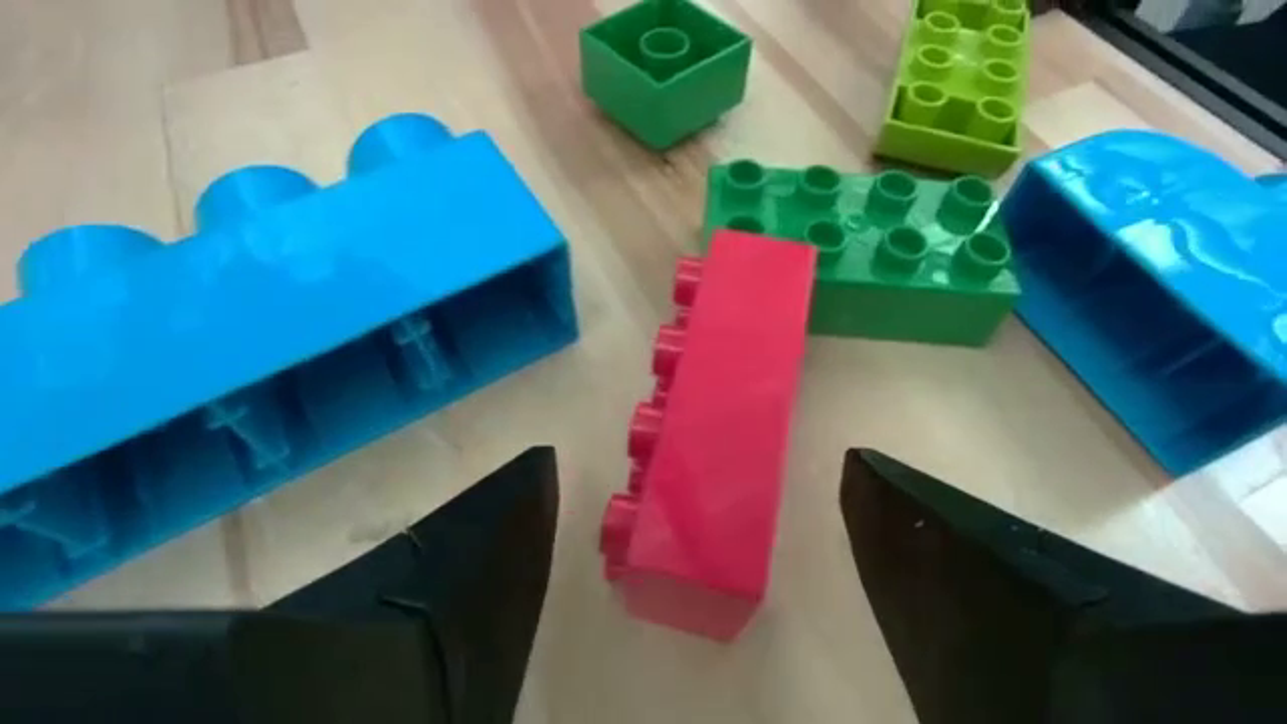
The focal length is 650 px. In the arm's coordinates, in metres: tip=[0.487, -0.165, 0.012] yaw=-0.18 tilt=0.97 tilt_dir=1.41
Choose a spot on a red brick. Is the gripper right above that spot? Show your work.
Red brick: at (716, 435)
Spot straight below the gripper: (707, 481)
Offset right in the image ≈ 0.001 m
Offset up in the image ≈ 0.001 m
Image right, in the arm's axes = (cos(yaw), sin(yaw)) = (cos(-0.18), sin(-0.18)) = (0.984, -0.179)
Image up, in the arm's axes = (-sin(yaw), cos(yaw)) = (0.179, 0.984)
Move = offset right · image right + offset up · image up = 0.001 · (0.984, -0.179) + 0.001 · (0.179, 0.984) = (0.001, 0.001) m
New position = tip + move = (0.487, -0.165) + (0.001, 0.001) = (0.488, -0.164) m
Distance to move = √(0.001² + 0.001²) = 0.001 m
Lined up (within 0.02 m)? 0.001 < 0.02, so yes
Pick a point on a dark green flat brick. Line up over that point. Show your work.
Dark green flat brick: at (865, 254)
Spot straight below the gripper: (707, 481)
Offset right in the image ≈ 0.034 m
Offset up in the image ≈ 0.048 m
Image right, in the arm's axes = (cos(yaw), sin(yaw)) = (cos(-0.18), sin(-0.18)) = (0.984, -0.179)
Image up, in the arm's axes = (-sin(yaw), cos(yaw)) = (0.179, 0.984)
Move = offset right · image right + offset up · image up = 0.034 · (0.984, -0.179) + 0.048 · (0.179, 0.984) = (0.042, 0.041) m
New position = tip + move = (0.487, -0.165) + (0.042, 0.041) = (0.529, -0.124) m
Distance to move = √(0.042² + 0.041²) = 0.059 m
Lined up already (within 0.02 m)? 0.059 ≥ 0.02, so no
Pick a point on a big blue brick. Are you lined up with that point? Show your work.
Big blue brick: at (264, 363)
Spot straight below the gripper: (707, 481)
Offset right in the image ≈ -0.070 m
Offset up in the image ≈ 0.013 m
Image right, in the arm's axes = (cos(yaw), sin(yaw)) = (cos(-0.18), sin(-0.18)) = (0.984, -0.179)
Image up, in the arm's axes = (-sin(yaw), cos(yaw)) = (0.179, 0.984)
Move = offset right · image right + offset up · image up = -0.070 · (0.984, -0.179) + 0.013 · (0.179, 0.984) = (-0.067, 0.025) m
New position = tip + move = (0.487, -0.165) + (-0.067, 0.025) = (0.420, -0.140) m
Distance to move = √((-0.067)² + 0.025²) = 0.072 m
Lined up (within 0.02 m)? 0.072 ≥ 0.02, so no
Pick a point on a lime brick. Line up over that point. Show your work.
Lime brick: at (956, 81)
Spot straight below the gripper: (707, 481)
Offset right in the image ≈ 0.069 m
Offset up in the image ≈ 0.108 m
Image right, in the arm's axes = (cos(yaw), sin(yaw)) = (cos(-0.18), sin(-0.18)) = (0.984, -0.179)
Image up, in the arm's axes = (-sin(yaw), cos(yaw)) = (0.179, 0.984)
Move = offset right · image right + offset up · image up = 0.069 · (0.984, -0.179) + 0.108 · (0.179, 0.984) = (0.087, 0.094) m
New position = tip + move = (0.487, -0.165) + (0.087, 0.094) = (0.574, -0.071) m
Distance to move = √(0.087² + 0.094²) = 0.128 m
Lined up already (within 0.02 m)? 0.128 ≥ 0.02, so no
